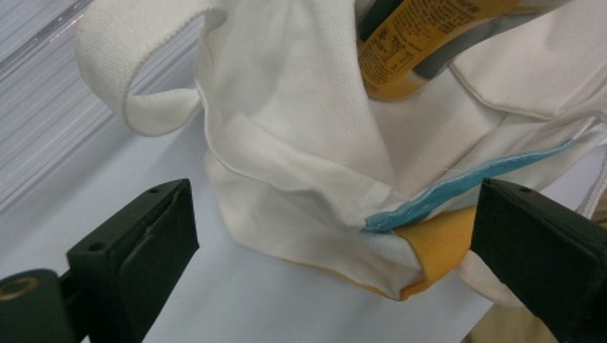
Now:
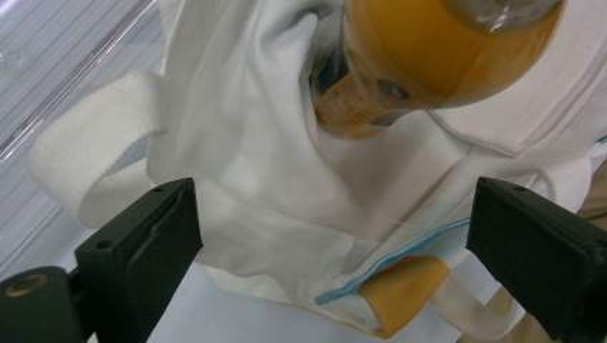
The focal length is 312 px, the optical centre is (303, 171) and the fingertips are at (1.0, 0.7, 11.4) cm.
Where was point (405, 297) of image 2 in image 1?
[449, 243]
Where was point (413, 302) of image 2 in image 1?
[455, 248]
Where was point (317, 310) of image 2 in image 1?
[338, 271]
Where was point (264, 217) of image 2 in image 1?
[298, 156]
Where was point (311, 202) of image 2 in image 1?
[351, 142]
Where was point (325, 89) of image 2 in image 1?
[368, 34]
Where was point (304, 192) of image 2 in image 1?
[344, 130]
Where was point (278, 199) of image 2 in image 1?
[314, 141]
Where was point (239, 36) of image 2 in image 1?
out of view
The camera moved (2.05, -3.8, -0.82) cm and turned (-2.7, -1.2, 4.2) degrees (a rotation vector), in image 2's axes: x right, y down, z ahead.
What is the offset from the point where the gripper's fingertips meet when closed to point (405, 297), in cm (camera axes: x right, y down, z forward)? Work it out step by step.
Same point in image 1: (449, 243)
Lens distortion: small
Corrected for the turn = (449, 243) rotated by (2.7, 1.2, -4.2) degrees = (460, 217)
Shift in y = 217 - 297 = -80 px
Pixels from centre = 217 - 171 = 46 px
Depth = (focal length · move down - pixels from centre · move ahead) / shift = (312 · (-3.8) - 46 · (-0.82)) / (-80) = (-1185.6 - (-37.72)) / (-80) = -1147.88 / (-80) = 14.3 cm
Right of the camera = (x - centre x) · depth / focal length = (405 - 303) · 14.3 / 312 = 4.7 cm
Down from the camera = (y - centre y) · depth / focal length = (297 - 171) · 14.3 / 312 = 5.8 cm
From the fingertips = (right, down, depth) - fingertips = (4.7, 5.8, 14.3) - (1.0, 0.7, 11.4) = (3.7, 5.1, 2.9) cm
Between the fingers? no
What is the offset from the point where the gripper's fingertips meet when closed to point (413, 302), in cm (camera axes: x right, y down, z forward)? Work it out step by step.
Same point in image 1: (455, 248)
Lens distortion: small
Corrected for the turn = (455, 248) rotated by (2.7, 1.2, -4.2) degrees = (466, 222)
Shift in y = 222 - 302 = -80 px
Pixels from centre = 222 - 171 = 51 px
Depth = (focal length · move down - pixels from centre · move ahead) / shift = (312 · (-3.8) - 51 · (-0.82)) / (-80) = (-1185.6 - (-41.82)) / (-80) = -1143.78 / (-80) = 14.3 cm
Right of the camera = (x - centre x) · depth / focal length = (413 - 303) · 14.3 / 312 = 5.0 cm
Down from the camera = (y - centre y) · depth / focal length = (302 - 171) · 14.3 / 312 = 6.0 cm
From the fingertips = (right, down, depth) - fingertips = (5.0, 6.0, 14.3) - (1.0, 0.7, 11.4) = (4.0, 5.3, 2.9) cm
Between the fingers? no
